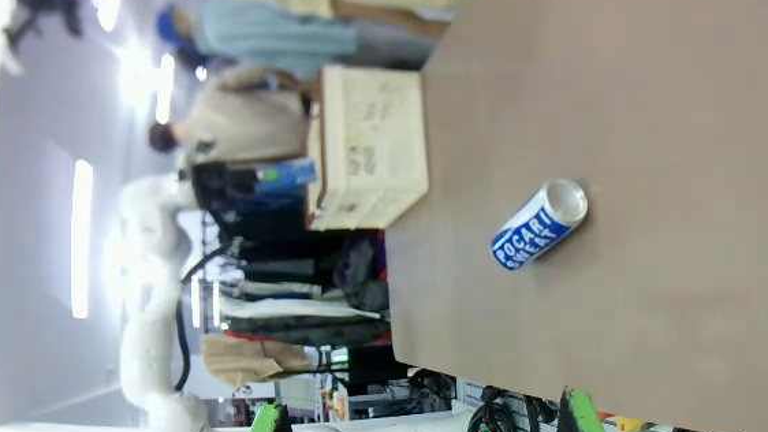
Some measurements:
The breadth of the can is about 5.3 centimeters.
